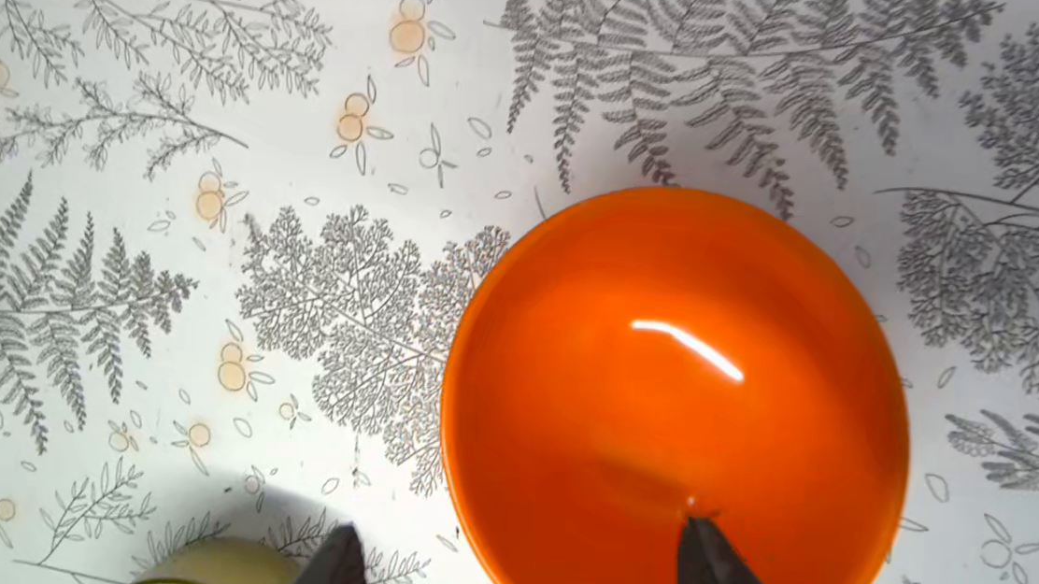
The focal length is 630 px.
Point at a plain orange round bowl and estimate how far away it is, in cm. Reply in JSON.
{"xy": [670, 376], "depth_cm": 19.5}
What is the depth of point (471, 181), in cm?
22.0
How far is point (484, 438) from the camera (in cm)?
17.2
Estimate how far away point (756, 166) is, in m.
0.205
